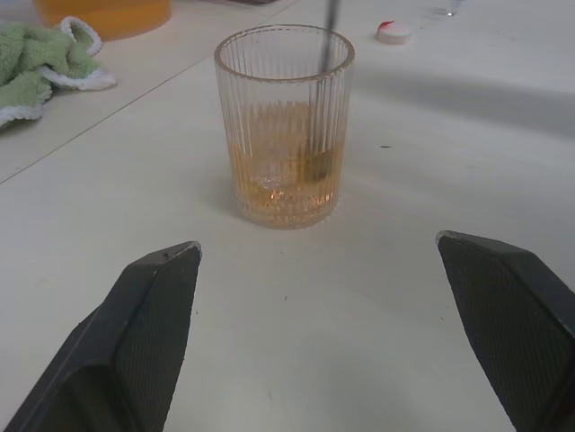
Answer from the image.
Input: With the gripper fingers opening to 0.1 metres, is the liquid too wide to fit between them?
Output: no
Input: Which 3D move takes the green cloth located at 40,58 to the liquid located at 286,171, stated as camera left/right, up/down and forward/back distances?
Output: right 0.216 metres; down 0.114 metres; back 0.119 metres
